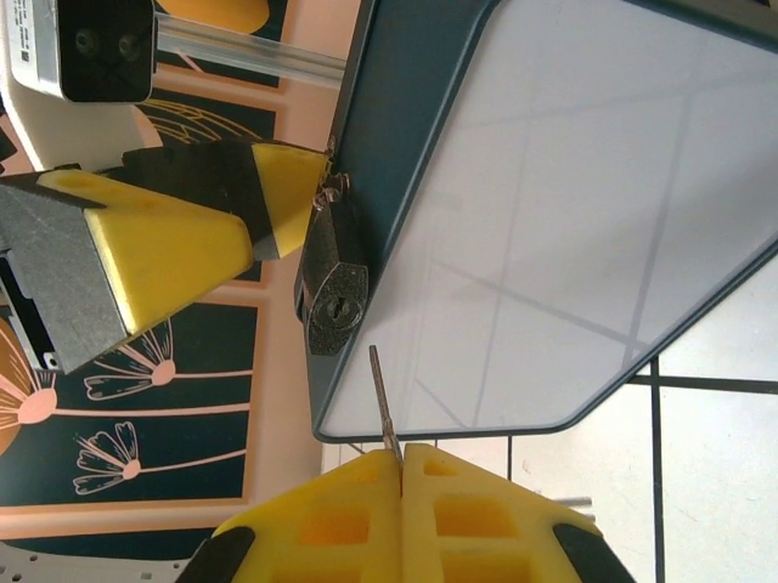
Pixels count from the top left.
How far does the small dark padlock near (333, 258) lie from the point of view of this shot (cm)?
12.9
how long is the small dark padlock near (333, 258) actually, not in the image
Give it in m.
0.058
